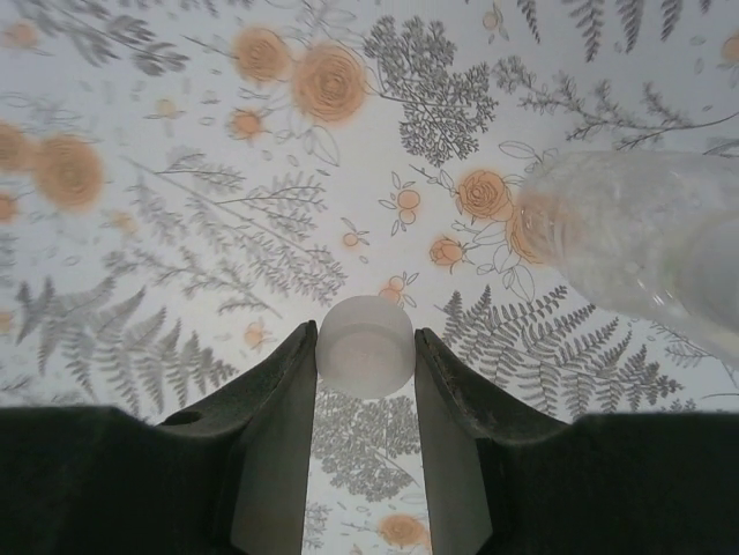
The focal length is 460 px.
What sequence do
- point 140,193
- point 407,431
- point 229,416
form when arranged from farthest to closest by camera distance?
point 407,431 > point 140,193 > point 229,416

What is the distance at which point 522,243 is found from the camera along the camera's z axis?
268mm

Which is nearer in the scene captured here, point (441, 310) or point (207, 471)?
point (207, 471)

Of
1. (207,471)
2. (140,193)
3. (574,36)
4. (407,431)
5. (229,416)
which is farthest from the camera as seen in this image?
(407,431)

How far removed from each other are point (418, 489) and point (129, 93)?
31.9 cm

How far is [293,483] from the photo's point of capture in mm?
98

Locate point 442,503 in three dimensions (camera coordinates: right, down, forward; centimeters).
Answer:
(1.4, 4.5, 8.9)

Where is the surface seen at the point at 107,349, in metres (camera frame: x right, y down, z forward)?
(-0.183, 0.051, 0.313)

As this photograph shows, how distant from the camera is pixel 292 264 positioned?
28.4 cm

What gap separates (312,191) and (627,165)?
179 mm

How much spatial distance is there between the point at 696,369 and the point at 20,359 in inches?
17.97

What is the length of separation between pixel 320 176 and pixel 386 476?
0.21 meters

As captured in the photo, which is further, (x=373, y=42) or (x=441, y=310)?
(x=441, y=310)

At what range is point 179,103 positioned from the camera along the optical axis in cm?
26.3

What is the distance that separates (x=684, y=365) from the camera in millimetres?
280

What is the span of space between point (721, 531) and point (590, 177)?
0.840 ft

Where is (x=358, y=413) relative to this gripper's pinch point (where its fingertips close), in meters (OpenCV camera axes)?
(-0.007, 0.075, 0.160)

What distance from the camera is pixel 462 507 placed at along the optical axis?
0.231ft

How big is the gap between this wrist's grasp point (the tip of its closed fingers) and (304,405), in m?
0.04

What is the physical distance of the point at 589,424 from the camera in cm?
3.8

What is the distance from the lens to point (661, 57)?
0.23 m

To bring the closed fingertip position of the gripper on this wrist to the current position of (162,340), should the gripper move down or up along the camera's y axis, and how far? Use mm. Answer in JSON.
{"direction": "down", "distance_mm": 25}

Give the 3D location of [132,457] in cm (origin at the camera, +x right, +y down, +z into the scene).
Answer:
(-2.1, 1.6, 3.9)

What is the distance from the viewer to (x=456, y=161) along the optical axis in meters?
0.26

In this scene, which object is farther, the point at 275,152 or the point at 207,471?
the point at 275,152

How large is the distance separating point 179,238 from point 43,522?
278 millimetres

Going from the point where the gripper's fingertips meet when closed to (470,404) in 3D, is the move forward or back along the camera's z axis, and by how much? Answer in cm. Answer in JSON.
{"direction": "back", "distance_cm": 6.6}
